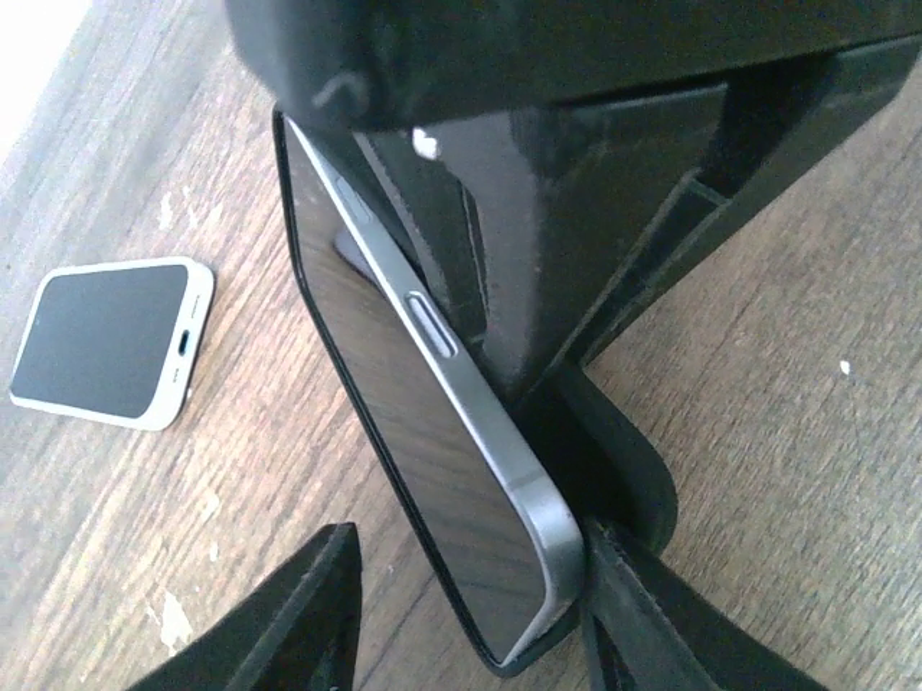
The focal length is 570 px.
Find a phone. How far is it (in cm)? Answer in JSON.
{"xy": [113, 330], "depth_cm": 26.1}
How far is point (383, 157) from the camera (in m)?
0.089
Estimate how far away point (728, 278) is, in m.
0.137
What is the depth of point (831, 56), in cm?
5.3
